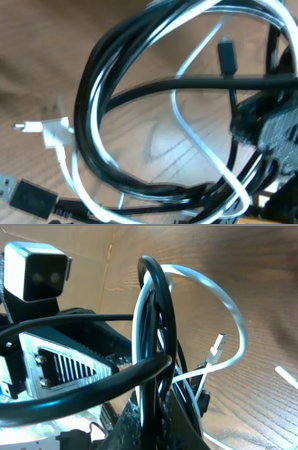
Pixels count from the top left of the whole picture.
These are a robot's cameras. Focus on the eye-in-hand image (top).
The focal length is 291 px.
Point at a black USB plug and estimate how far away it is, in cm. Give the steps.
Location: (25, 195)
Edge pixels: (19, 209), (29, 182)
Size in the image = √((29 - 19)² + (209 - 182)²) = 29 px
Physical size ≈ 1.4 cm
Distance = focal length · physical size / size in the image = 291 · 1.4 / 29 = 14.0 cm
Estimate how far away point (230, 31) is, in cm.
58.4
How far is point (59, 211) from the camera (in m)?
0.147
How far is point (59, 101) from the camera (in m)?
0.270
